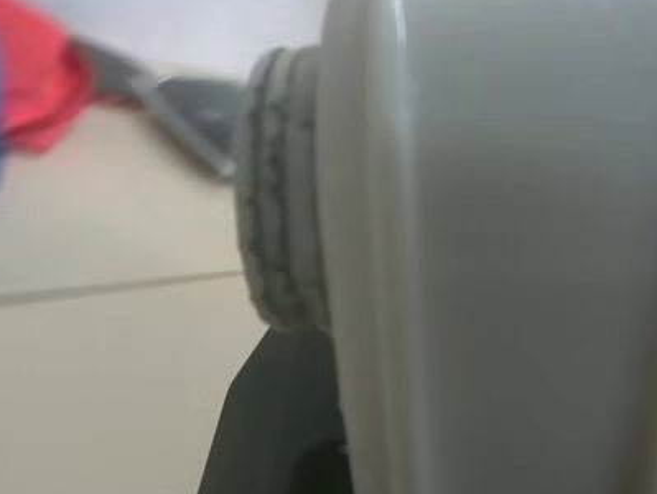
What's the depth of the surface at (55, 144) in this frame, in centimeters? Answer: Roughly 45.2 centimeters from the viewpoint.
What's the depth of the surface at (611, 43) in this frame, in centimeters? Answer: Roughly 5.1 centimeters from the viewpoint.
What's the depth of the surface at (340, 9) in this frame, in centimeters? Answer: Roughly 5.7 centimeters from the viewpoint.
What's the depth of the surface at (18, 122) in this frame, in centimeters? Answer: Roughly 41.9 centimeters from the viewpoint.
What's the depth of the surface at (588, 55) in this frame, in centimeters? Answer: Roughly 5.1 centimeters from the viewpoint.
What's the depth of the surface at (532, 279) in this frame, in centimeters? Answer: Roughly 5.3 centimeters from the viewpoint.
